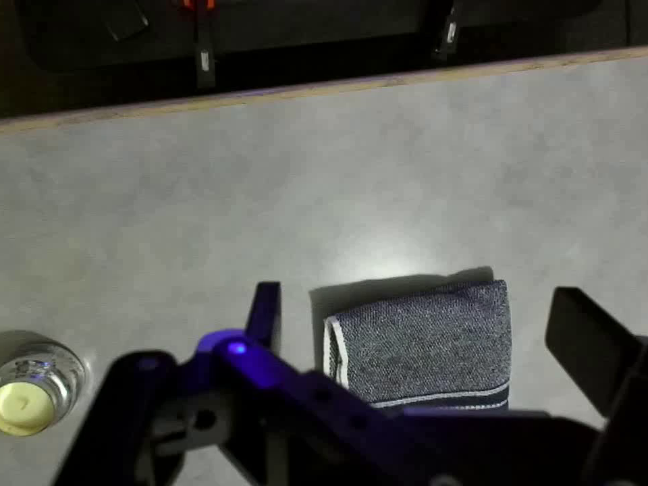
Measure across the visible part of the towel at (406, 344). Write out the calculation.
Real size ≈ 20.8 cm
Opposite edges: (324, 344), (510, 344)
Size in the image = 510 - 324 = 186 px
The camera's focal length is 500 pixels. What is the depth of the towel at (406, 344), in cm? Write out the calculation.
Depth = focal length × real size / size in the image = 500 × 20.8 / 186 = 55.9 cm
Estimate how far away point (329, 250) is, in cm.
53.6
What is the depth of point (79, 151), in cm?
47.1
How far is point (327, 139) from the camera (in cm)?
50.6
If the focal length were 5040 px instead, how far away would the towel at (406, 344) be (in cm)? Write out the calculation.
Depth = focal length × real size / size in the image = 5040 × 20.8 / 186 = 563.6 cm
